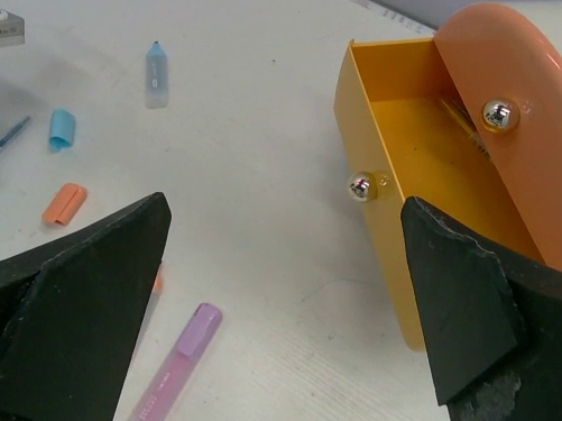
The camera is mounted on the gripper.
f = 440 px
remaining fingertip advance to the blue cap at x=62, y=129: 233 mm
fingertip distance (the yellow drawer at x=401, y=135): 262 mm
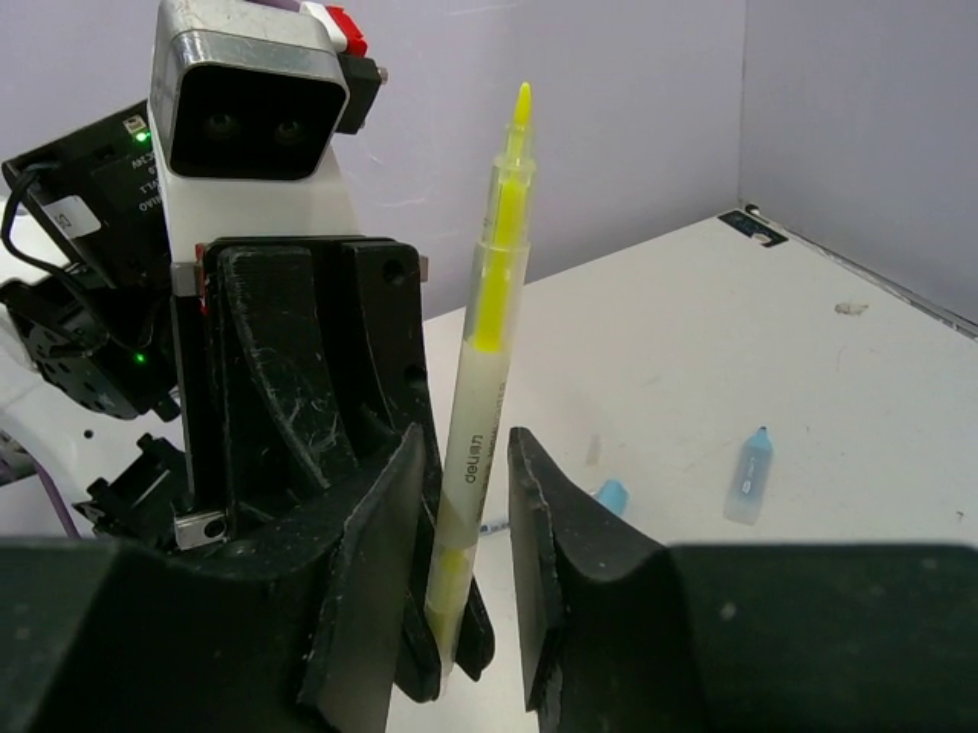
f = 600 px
remaining fingertip advance to the yellow pen at x=505, y=245: 5 mm
fingertip distance (the blue pen at x=744, y=495): 403 mm
